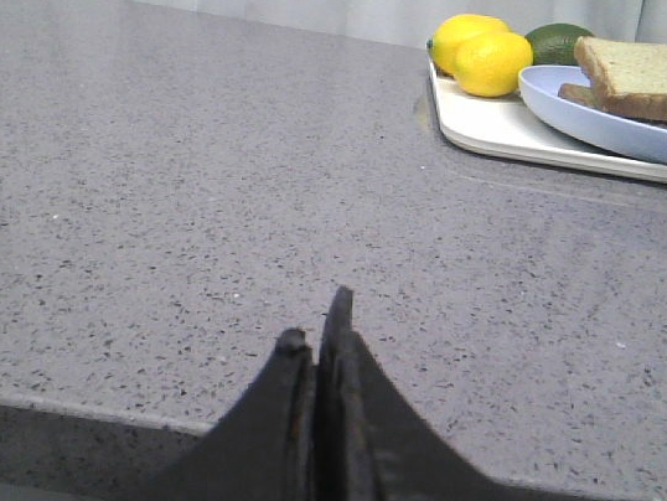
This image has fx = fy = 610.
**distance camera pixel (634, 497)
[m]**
It's about 0.187 m away.

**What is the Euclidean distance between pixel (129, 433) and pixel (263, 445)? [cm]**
It comes to 12.7 cm.

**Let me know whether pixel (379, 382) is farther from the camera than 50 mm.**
yep

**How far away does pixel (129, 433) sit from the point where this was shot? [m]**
Maybe 0.186 m.

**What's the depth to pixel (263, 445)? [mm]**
75 mm, roughly.

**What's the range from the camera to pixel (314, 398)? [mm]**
The camera is 111 mm from pixel (314, 398).

